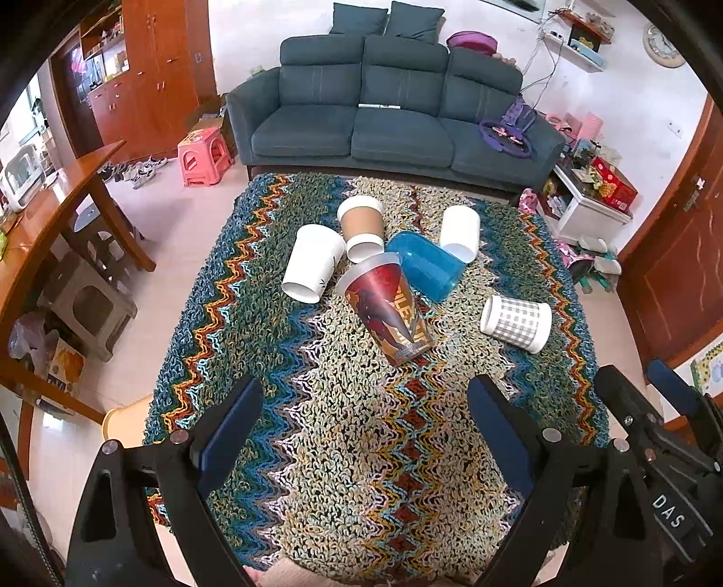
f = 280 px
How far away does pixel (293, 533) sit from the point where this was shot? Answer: 206 millimetres.
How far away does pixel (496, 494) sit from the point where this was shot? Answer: 236 millimetres.
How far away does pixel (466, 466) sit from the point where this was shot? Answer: 257 millimetres.
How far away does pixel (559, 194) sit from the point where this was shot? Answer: 1478 millimetres.
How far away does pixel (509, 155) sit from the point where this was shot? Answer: 1277 millimetres.
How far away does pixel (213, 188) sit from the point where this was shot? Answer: 1549 millimetres.
